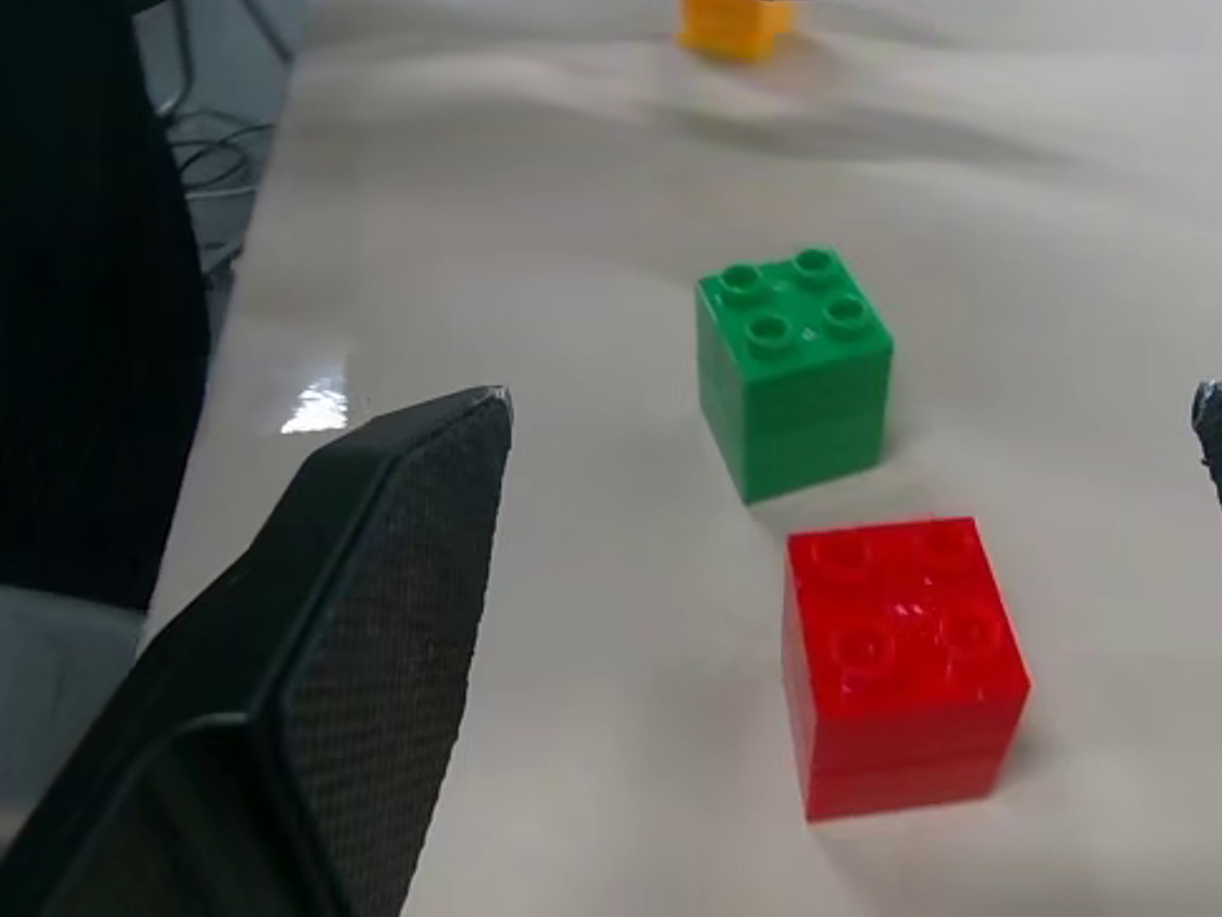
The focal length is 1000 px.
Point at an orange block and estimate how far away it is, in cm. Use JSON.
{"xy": [736, 16], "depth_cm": 32.1}
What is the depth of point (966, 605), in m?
0.14
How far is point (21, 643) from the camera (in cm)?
30.9
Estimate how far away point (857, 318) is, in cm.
19.0
